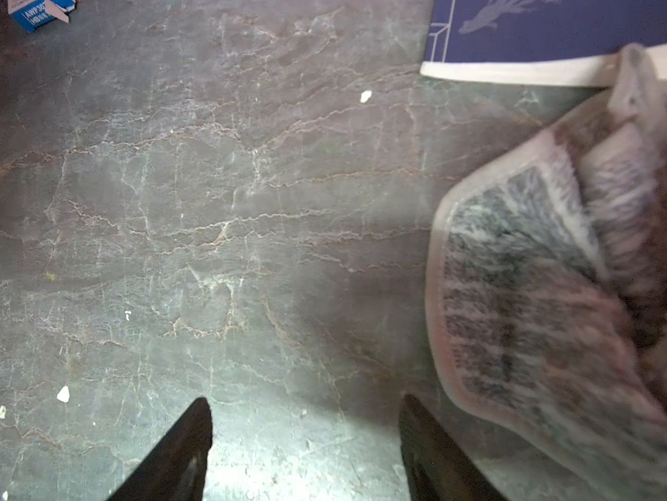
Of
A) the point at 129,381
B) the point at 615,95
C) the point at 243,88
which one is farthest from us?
the point at 243,88

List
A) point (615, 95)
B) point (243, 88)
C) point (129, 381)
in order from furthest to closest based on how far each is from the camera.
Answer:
point (243, 88), point (129, 381), point (615, 95)

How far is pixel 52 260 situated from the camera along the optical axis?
7.00 inches

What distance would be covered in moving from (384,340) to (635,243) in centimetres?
9.2

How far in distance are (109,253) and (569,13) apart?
0.27 metres

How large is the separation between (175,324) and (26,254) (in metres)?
0.13

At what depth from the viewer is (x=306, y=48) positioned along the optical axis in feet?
0.59

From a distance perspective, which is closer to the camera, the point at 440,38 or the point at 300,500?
the point at 300,500

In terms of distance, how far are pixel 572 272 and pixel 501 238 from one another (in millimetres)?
30

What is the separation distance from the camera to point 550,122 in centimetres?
15.4

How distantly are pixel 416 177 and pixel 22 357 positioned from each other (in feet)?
0.86

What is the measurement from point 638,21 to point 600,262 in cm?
9.9

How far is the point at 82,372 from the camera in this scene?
6.34 inches

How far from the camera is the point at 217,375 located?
0.496 feet

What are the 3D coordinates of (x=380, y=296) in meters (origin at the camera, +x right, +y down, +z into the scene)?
(0.022, 0.021, 0.149)

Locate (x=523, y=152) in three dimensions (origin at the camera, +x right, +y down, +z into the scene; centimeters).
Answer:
(6.7, -3.2, 11.2)

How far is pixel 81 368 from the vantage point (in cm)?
16.2

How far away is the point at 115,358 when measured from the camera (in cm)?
16.0

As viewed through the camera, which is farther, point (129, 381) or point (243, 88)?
point (243, 88)

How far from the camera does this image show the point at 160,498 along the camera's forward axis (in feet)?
0.20

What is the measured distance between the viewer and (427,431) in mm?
79

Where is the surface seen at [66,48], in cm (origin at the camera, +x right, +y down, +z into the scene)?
(-21.1, -14.9, 21.0)

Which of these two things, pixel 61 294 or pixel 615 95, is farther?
pixel 61 294
